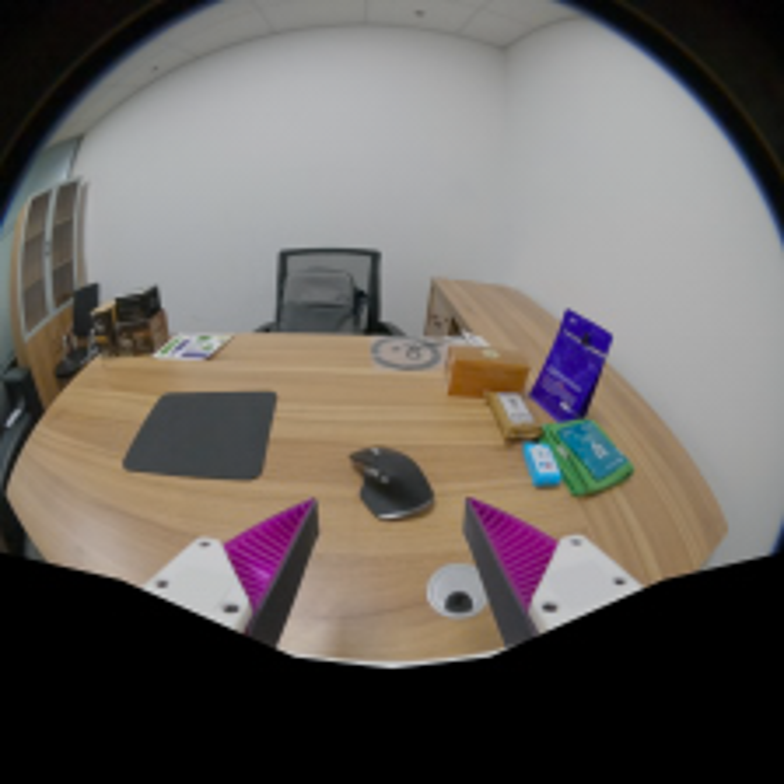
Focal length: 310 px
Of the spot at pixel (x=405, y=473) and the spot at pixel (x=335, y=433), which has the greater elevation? The spot at pixel (x=405, y=473)
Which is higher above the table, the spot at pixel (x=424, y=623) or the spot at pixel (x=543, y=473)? The spot at pixel (x=543, y=473)
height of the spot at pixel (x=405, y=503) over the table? Approx. 1.7 centimetres
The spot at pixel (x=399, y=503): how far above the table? Approx. 1.6 centimetres
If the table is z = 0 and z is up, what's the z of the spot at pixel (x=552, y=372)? Approx. 7.1 centimetres
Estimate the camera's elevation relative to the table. Approx. 31.5 centimetres
